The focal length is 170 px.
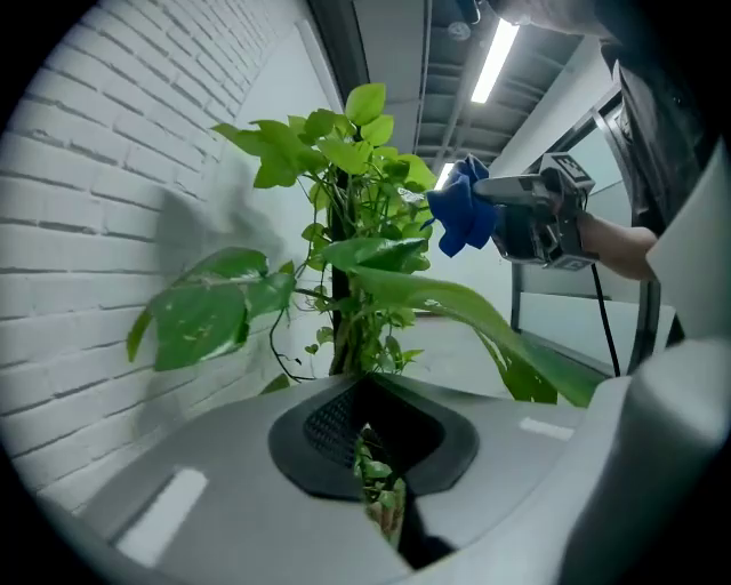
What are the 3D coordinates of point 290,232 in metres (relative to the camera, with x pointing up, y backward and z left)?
(0.260, -0.727, 0.334)

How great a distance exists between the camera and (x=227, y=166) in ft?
1.18

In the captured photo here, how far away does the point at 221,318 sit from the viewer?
111 millimetres

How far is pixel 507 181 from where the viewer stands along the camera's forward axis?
15.3cm

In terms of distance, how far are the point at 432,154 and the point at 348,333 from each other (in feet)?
12.30

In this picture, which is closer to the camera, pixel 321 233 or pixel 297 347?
pixel 321 233

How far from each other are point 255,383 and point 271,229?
56.4 centimetres

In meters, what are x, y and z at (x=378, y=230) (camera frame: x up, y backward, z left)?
(0.134, -0.373, -0.032)

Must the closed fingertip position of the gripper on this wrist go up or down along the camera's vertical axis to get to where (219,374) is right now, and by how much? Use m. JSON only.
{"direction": "down", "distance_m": 0.178}

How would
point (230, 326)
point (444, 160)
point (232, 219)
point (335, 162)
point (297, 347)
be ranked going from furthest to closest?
1. point (444, 160)
2. point (297, 347)
3. point (232, 219)
4. point (335, 162)
5. point (230, 326)

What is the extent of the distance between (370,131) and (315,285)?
82.4cm

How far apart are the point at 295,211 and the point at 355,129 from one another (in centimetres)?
46.9

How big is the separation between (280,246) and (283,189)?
0.27 m

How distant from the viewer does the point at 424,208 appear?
1.210 feet

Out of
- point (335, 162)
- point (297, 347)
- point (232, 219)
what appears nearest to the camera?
point (335, 162)

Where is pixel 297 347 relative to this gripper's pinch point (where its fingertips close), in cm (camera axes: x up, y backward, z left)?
(-23.8, -69.1, 34.0)

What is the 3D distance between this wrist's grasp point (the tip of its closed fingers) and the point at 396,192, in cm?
33.5

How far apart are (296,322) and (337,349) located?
1.534 feet

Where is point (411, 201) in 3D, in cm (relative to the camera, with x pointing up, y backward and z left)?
(18.0, -32.3, -9.7)

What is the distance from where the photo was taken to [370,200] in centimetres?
51.8

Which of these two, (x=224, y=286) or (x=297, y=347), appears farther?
(x=297, y=347)

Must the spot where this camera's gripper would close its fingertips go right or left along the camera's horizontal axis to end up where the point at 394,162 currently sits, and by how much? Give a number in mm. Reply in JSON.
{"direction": "right", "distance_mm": 73}

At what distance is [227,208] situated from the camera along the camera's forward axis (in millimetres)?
390

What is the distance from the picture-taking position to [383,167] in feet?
1.39

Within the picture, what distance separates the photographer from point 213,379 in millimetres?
335

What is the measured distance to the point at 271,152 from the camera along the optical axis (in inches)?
11.46

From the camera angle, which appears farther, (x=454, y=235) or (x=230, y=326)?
(x=454, y=235)
